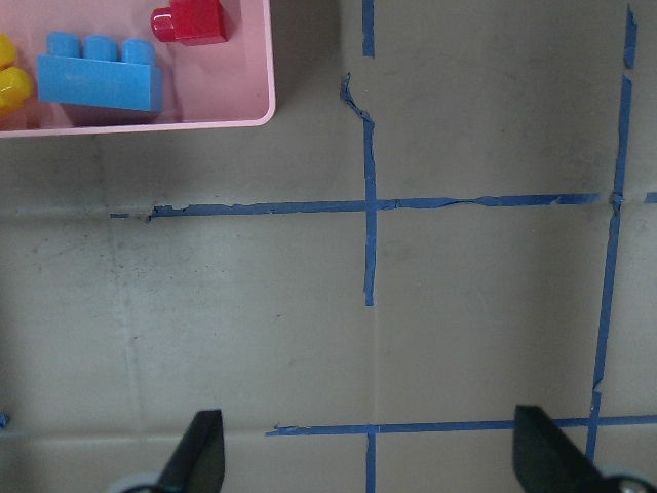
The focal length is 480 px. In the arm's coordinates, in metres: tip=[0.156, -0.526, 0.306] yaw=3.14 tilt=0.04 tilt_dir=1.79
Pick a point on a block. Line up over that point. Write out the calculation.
Block: pixel (76, 74)
Where the gripper would land: (340, 259)
Error right in the picture ≈ -0.219 m
Error up in the picture ≈ 0.171 m
Picture right, in the arm's axes = (cos(yaw), sin(yaw)) = (cos(3.14), sin(3.14)) = (-1.000, 0.002)
Picture up, in the arm's axes = (-sin(yaw), cos(yaw)) = (-0.002, -1.000)
Move = error right × picture right + error up × picture up = -0.219 × (-1.000, 0.002) + 0.171 × (-0.002, -1.000) = (0.219, -0.171) m
Target = tip + move = (0.156, -0.526) + (0.219, -0.171) = (0.375, -0.697) m
Length of the move = √(0.219² + (-0.171)²) = 0.278 m
Already lined up (within 0.02 m)? 0.278 ≥ 0.02, so no
